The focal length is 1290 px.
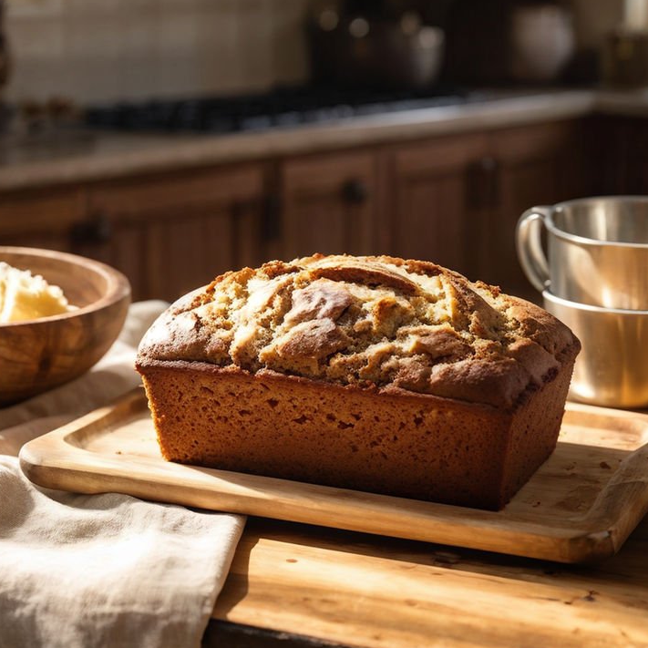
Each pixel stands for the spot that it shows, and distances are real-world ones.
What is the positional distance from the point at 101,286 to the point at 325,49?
2803mm

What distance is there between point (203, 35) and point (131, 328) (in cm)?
242

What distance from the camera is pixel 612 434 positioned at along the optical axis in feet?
3.65

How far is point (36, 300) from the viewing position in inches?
46.4

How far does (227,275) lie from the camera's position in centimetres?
108

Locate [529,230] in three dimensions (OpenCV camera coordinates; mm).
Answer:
(203, -92, 1265)

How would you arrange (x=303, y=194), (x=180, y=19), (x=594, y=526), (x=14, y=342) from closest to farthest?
(x=594, y=526), (x=14, y=342), (x=303, y=194), (x=180, y=19)

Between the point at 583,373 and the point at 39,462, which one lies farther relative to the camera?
the point at 583,373

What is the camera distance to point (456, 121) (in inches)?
132

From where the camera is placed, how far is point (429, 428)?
3.10ft

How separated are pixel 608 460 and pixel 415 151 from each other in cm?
233

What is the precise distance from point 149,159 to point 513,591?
1907 millimetres

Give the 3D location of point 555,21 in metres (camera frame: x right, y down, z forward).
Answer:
(0.75, -0.98, 4.15)

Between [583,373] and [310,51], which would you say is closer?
[583,373]

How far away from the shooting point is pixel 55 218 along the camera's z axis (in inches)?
98.0

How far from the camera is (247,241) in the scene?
9.61ft

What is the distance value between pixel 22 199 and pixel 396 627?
5.88 feet

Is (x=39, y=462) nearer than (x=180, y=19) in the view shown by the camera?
Yes

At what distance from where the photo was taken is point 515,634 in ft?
2.57

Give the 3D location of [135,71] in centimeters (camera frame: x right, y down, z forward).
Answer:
(-52, -69, 351)

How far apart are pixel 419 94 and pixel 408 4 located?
1.03m

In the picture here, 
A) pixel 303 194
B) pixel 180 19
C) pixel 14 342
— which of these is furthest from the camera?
pixel 180 19

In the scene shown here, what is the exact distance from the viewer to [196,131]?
2875 mm
